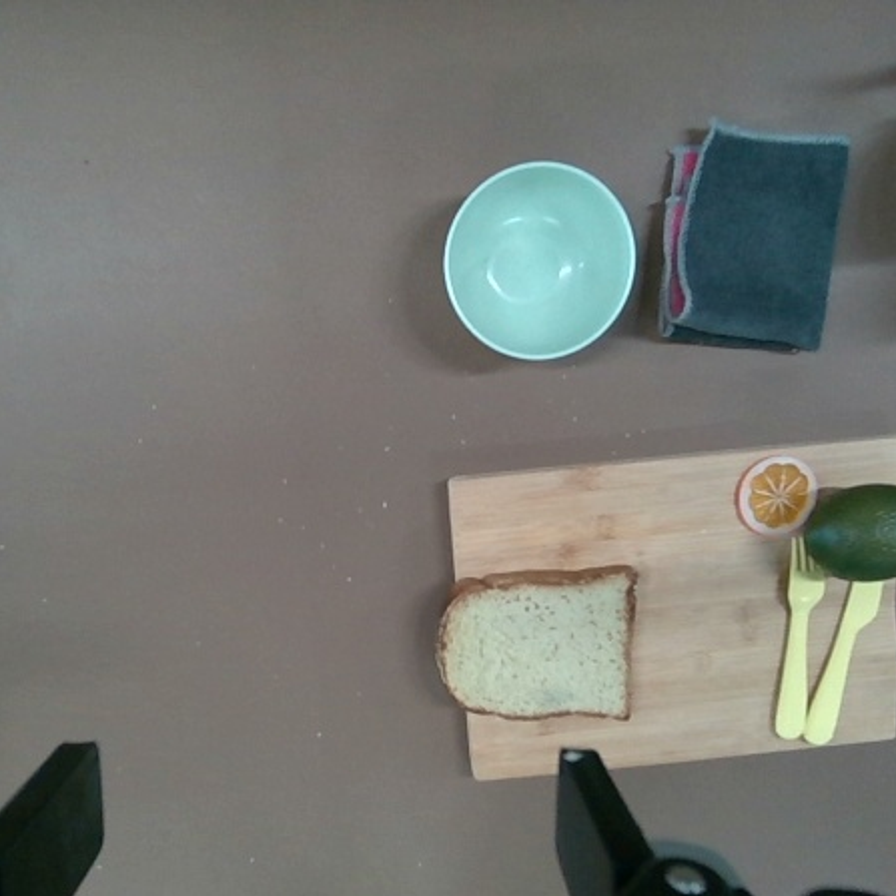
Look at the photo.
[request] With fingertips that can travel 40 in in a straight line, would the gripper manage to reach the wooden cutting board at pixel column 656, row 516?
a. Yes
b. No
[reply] a
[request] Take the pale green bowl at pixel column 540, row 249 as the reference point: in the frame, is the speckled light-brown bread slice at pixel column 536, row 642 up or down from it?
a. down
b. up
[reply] a
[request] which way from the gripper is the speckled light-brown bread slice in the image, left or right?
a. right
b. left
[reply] a
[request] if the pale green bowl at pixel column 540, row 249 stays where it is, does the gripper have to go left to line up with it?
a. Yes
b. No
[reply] b
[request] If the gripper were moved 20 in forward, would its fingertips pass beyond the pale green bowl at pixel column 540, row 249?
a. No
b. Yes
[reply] b
